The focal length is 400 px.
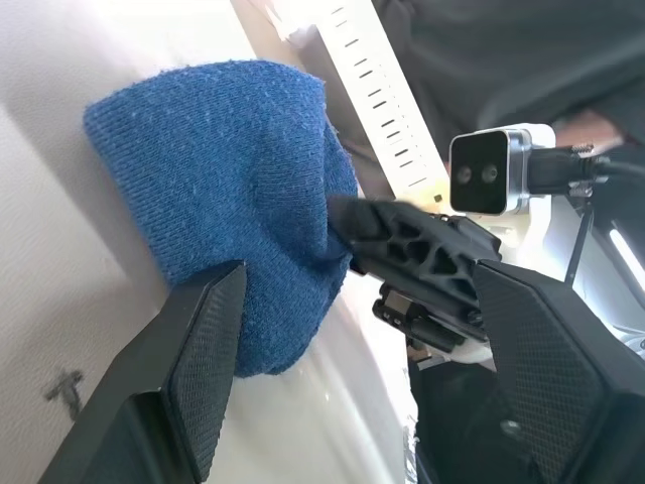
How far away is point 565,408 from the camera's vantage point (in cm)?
6.4

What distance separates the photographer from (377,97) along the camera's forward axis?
0.334 meters

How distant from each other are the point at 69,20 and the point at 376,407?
21.9 cm

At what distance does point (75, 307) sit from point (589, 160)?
7.02 inches

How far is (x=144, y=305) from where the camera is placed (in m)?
0.088

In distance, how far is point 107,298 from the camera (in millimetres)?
81

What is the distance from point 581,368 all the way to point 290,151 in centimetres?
8.2

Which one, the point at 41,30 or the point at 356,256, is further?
the point at 356,256

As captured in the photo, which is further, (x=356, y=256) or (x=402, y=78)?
(x=402, y=78)

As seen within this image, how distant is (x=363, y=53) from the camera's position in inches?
12.75

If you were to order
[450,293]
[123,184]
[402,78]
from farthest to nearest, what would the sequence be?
1. [402,78]
2. [450,293]
3. [123,184]

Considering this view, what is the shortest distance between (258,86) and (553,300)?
87 mm

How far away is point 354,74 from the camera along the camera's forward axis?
0.334 meters

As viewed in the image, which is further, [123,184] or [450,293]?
[450,293]

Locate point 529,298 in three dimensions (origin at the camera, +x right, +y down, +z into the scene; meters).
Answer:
(0.040, 0.011, 0.076)

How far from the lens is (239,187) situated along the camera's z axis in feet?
0.348

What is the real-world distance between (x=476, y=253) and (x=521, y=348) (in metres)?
0.051

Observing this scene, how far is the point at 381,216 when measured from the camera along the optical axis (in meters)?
0.126

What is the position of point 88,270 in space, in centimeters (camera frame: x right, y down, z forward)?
(-4.8, 0.6, 8.1)

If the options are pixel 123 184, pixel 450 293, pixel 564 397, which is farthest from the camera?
pixel 450 293

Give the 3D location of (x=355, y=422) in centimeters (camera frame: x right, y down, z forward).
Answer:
(1.5, 8.5, 18.7)

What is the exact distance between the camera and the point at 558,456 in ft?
0.215

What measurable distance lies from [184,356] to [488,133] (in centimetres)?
15.6
